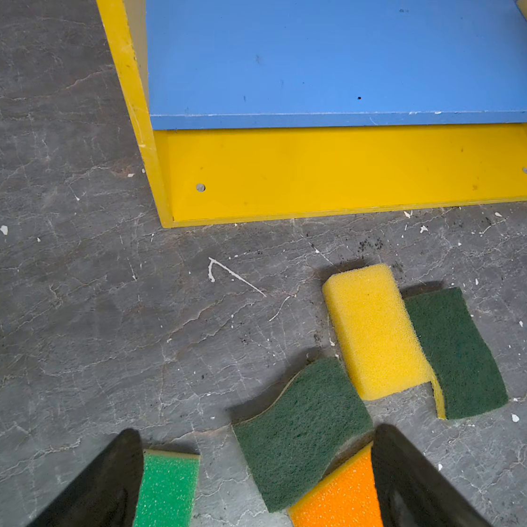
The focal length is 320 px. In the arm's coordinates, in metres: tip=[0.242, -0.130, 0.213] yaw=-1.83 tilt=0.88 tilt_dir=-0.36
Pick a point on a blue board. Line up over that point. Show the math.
Blue board: at (346, 59)
Spot straight below the gripper: (227, 428)
Error right in the image ≈ 0.076 m
Error up in the image ≈ 0.246 m
Image right, in the arm's axes = (cos(yaw), sin(yaw)) = (cos(-1.83), sin(-1.83)) = (-0.256, -0.967)
Image up, in the arm's axes = (-sin(yaw), cos(yaw)) = (0.967, -0.256)
Move = error right × image right + error up × image up = 0.076 × (-0.256, -0.967) + 0.246 × (0.967, -0.256) = (0.218, -0.136) m
Target = tip + move = (0.242, -0.130) + (0.218, -0.136) = (0.460, -0.266) m
Distance to move = √(0.218² + (-0.136)²) = 0.257 m
Lined up already (within 0.02 m)? 0.257 ≥ 0.02, so no
